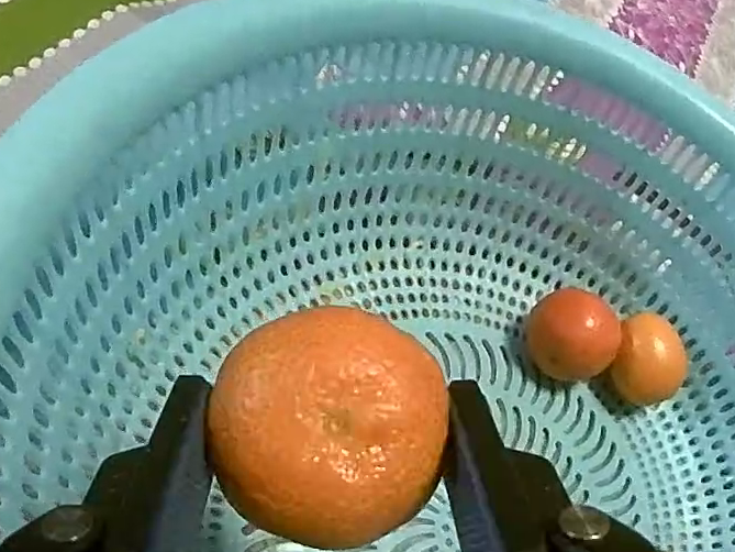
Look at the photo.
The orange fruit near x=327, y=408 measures 4 centimetres across.
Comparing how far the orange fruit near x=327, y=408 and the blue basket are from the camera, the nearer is the orange fruit.
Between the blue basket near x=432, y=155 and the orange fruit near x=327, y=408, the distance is 19 centimetres.
